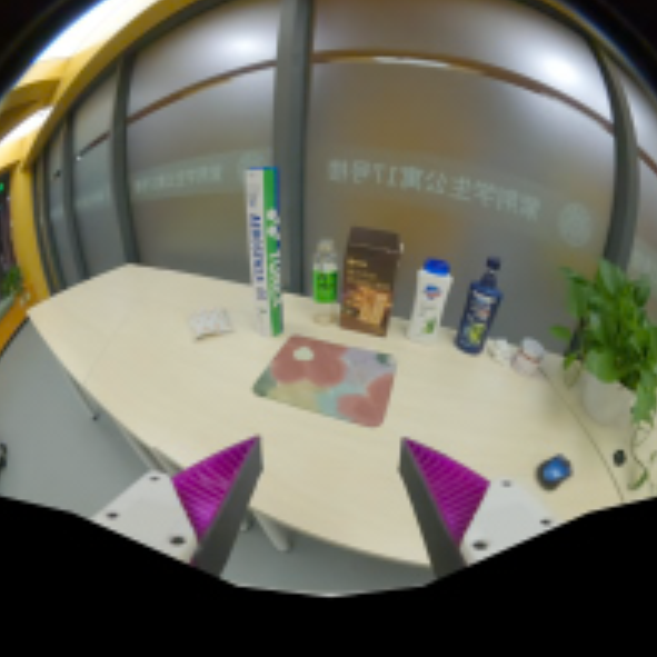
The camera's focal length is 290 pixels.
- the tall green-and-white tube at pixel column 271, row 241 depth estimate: 23 inches
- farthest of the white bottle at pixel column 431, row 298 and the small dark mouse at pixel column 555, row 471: the white bottle
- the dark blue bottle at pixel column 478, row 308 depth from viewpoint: 23 inches
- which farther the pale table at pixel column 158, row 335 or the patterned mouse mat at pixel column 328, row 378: the pale table
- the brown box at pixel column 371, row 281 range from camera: 25 inches
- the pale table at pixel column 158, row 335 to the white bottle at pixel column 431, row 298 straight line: 27 inches
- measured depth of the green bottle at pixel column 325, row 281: 27 inches
